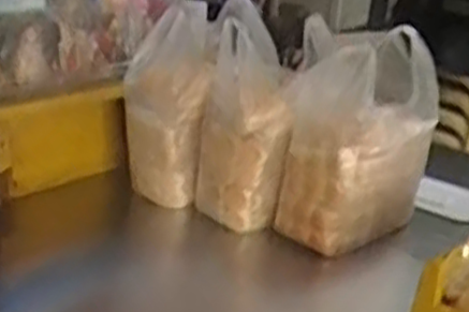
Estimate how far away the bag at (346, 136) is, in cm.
130.8
